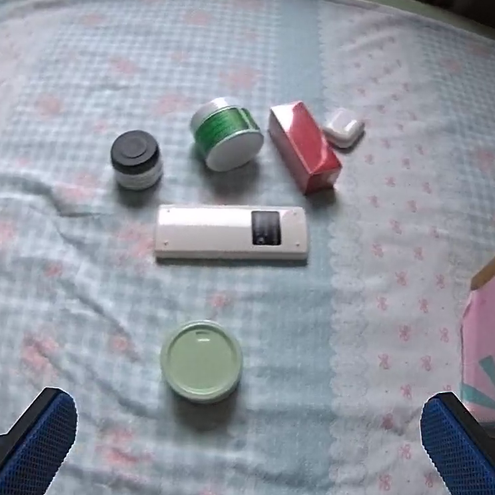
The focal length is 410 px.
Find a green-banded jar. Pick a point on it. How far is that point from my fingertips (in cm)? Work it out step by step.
Where the fingertips would meet: at (249, 385), depth ≈ 13.1 cm
Green-banded jar: at (228, 133), depth ≈ 40.5 cm
Ahead = object depth − fingertip depth = 40.5 − 13.1 = 27.4 cm
Right of the fingertips ≈ -2.2 cm
Down from the fingertips ≈ -18.4 cm
Total distance = √(ahead² + right² + down²) = √(27.4² + (-2.2)² + (-18.4)²) = 33.1 cm
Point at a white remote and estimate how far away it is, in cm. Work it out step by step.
Pixel: (230, 232)
Edge pixels: (154, 233), (308, 234)
Size in pixels = √((308 − 154)² + (234 − 233)²) = 154 px
Real size ≈ 15.6 cm
Distance from the camera = focal length × real size ÷ size in pixels = 410 × 15.6 ÷ 154 = 41.5 cm
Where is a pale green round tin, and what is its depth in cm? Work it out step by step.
Pixel: (201, 361)
Edge pixels: (175, 332), (230, 394)
Size in pixels = √((230 − 175)² + (394 − 332)²) = 83 px
Real size ≈ 7.0 cm
Distance from the camera = focal length × real size ÷ size in pixels = 410 × 7.0 ÷ 83 = 34.6 cm
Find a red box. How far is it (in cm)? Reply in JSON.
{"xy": [304, 147], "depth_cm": 43.0}
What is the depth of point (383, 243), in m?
0.44
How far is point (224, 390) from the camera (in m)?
0.33
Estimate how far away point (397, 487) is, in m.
0.34
